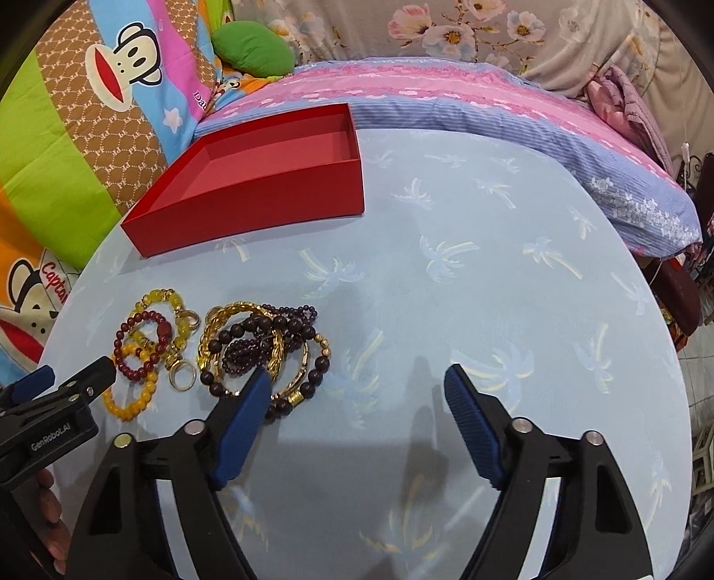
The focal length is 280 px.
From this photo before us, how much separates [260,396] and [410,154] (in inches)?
12.09

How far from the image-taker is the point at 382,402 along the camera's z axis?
0.133 metres

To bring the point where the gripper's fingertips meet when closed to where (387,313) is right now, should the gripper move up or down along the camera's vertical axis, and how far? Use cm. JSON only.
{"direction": "up", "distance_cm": 2.8}

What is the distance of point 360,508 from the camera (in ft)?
0.333

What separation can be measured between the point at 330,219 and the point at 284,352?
124 mm

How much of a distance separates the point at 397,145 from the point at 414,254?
0.209 m

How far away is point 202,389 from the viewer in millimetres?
143

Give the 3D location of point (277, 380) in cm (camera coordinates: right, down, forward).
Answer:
(-4.5, 4.4, 14.4)

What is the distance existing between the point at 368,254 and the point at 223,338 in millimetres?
113

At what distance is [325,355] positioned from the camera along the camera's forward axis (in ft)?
0.475

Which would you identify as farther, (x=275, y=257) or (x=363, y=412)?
(x=275, y=257)

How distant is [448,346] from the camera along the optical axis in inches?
5.81

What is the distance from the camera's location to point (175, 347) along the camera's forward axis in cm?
15.8

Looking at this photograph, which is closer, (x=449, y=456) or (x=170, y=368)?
(x=449, y=456)

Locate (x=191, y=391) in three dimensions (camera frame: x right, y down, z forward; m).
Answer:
(-0.103, 0.056, 0.142)

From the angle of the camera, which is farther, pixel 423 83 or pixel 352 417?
pixel 423 83

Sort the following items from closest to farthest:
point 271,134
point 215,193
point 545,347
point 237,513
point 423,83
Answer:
1. point 237,513
2. point 545,347
3. point 215,193
4. point 271,134
5. point 423,83

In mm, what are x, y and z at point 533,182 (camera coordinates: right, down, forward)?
(202, -136, 251)

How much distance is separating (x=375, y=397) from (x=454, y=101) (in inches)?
19.09

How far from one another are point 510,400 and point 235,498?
0.153m

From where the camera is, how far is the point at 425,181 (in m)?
0.251

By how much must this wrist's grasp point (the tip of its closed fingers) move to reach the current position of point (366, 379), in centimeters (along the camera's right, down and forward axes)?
(0.3, 0.5, 1.2)

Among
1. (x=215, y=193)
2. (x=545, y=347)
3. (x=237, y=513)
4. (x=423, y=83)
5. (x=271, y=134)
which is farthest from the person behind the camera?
(x=423, y=83)

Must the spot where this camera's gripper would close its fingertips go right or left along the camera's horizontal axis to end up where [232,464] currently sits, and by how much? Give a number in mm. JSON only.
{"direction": "left", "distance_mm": 38}

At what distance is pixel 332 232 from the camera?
21.4 centimetres

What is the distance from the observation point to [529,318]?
152 millimetres

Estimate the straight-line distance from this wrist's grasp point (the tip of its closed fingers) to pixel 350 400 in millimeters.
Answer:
17
